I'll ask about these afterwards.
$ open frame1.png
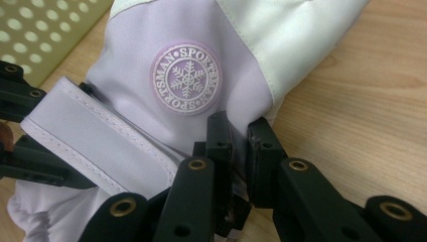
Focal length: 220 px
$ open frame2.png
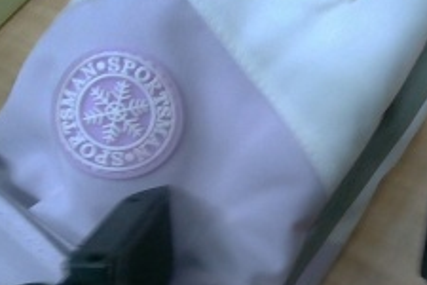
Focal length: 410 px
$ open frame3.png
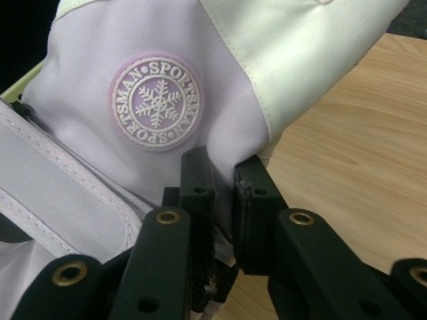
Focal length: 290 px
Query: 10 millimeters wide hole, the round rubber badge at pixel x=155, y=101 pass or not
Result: no
